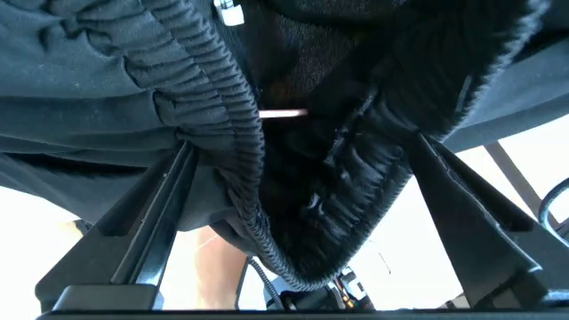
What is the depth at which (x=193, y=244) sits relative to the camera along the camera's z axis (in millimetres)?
1164

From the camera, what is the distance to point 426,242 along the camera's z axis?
4.189 ft

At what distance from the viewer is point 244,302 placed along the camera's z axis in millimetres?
1081

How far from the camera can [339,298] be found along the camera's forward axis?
1.010 meters

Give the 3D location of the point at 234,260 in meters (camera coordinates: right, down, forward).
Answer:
(-0.189, 0.407, 1.166)

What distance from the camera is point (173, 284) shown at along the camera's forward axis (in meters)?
1.119

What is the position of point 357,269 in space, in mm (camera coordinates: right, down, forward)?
(278, 394, 1026)

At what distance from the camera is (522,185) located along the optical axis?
4.339 ft

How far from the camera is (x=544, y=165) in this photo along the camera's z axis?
1.246 meters

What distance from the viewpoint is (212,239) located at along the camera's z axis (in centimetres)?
117.6

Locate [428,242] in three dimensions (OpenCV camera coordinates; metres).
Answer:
(0.668, 0.369, 1.278)

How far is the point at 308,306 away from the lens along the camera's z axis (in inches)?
38.46
